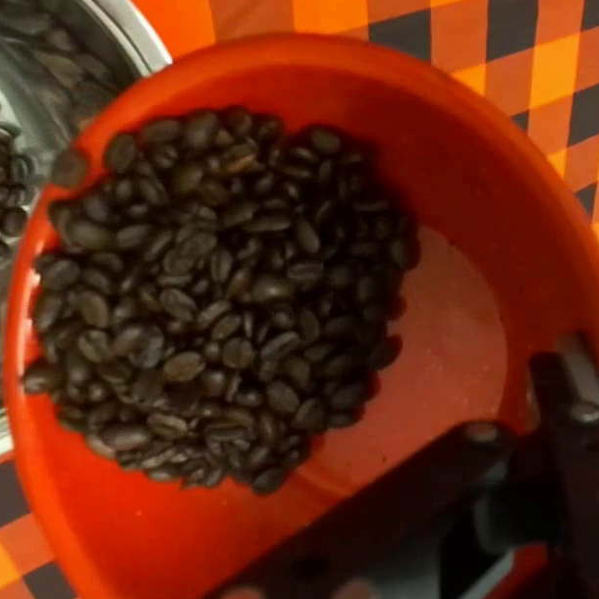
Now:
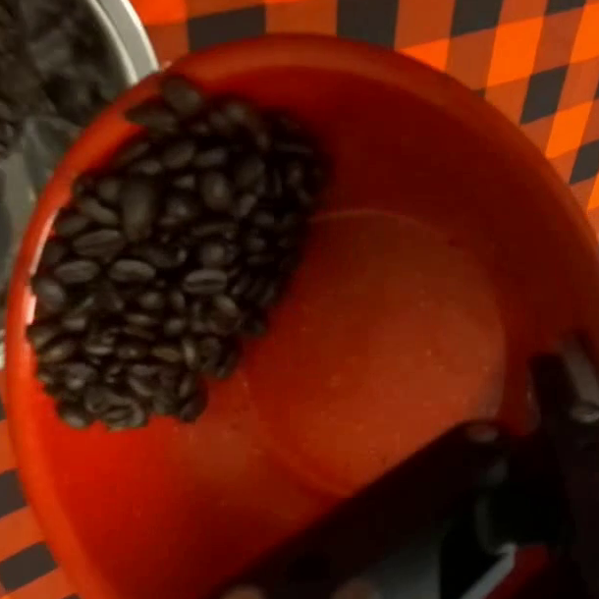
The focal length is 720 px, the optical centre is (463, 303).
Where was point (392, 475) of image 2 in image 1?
on the gripper
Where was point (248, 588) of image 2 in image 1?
on the gripper
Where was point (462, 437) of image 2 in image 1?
on the gripper
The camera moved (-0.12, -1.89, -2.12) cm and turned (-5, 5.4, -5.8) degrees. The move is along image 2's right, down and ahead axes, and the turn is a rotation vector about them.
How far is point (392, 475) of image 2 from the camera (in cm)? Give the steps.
In image 1: it moves with the camera, so can't triangulate
Depth by eye: about 11.1 cm
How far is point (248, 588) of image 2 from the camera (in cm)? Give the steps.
In image 1: it moves with the camera, so can't triangulate
Depth by eye: about 8.8 cm
